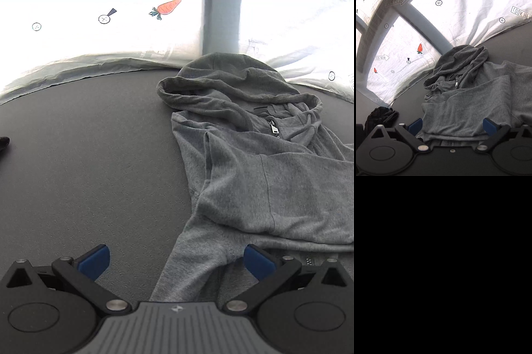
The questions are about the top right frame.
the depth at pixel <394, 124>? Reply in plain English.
The depth is 54.9 centimetres.
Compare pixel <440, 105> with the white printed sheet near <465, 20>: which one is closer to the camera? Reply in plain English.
Pixel <440, 105>, it seems.
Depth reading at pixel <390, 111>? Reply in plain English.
The depth is 66.7 centimetres.
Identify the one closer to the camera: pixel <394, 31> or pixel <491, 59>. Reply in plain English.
Pixel <491, 59> is nearer the lens.
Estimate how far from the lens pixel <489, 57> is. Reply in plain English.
Approximately 30.6 centimetres.
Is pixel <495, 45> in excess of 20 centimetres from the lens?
yes
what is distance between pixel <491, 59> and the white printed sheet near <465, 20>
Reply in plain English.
Roughly 22.1 centimetres in a straight line.
